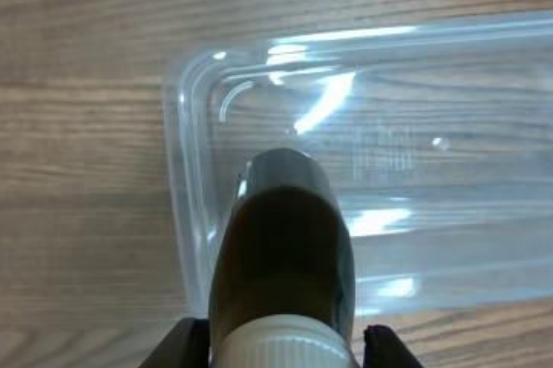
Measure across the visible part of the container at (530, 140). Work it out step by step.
True size ≈ 19.0 cm
Edges: (463, 19), (489, 300)
Apparent size = √((489 − 463)² + (300 − 19)²) = 282 px
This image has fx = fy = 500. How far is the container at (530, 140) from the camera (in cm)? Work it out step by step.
Distance from the camera = focal length × true size ÷ apparent size = 500 × 19.0 ÷ 282 = 33.7 cm
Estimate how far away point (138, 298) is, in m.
0.326
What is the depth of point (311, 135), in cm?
31.9
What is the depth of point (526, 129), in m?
0.330
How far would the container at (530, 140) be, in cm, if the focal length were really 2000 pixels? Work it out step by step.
Distance from the camera = focal length × true size ÷ apparent size = 2000 × 19.0 ÷ 282 = 134.8 cm
